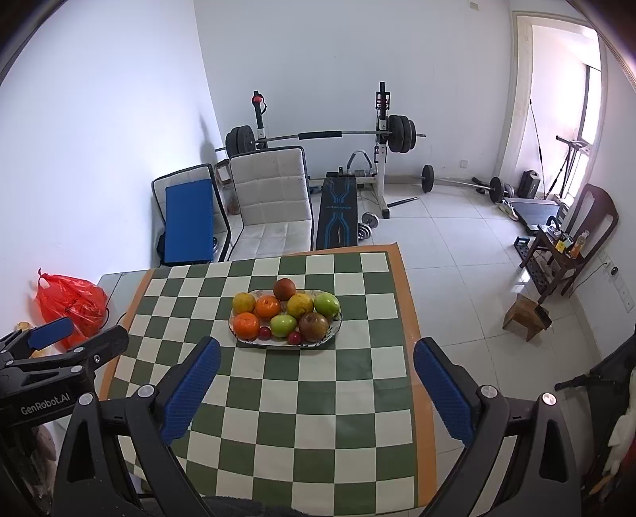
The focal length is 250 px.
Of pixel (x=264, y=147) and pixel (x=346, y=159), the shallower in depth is pixel (x=264, y=147).
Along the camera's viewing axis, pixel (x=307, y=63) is 1.48 metres out.
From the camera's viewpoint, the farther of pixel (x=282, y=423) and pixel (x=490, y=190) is pixel (x=490, y=190).
